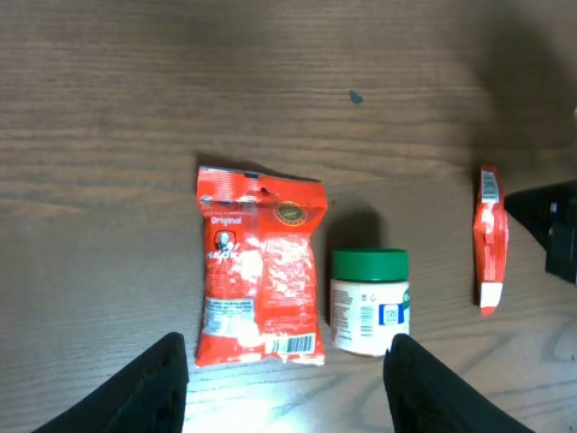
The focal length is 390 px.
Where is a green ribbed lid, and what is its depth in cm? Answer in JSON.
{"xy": [358, 265], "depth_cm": 31.7}
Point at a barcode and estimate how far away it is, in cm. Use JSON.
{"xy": [299, 343], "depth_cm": 33.0}
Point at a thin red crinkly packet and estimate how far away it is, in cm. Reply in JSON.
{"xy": [262, 209], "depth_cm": 32.7}
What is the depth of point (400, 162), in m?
0.390
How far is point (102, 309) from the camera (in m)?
0.320
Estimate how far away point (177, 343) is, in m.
0.091
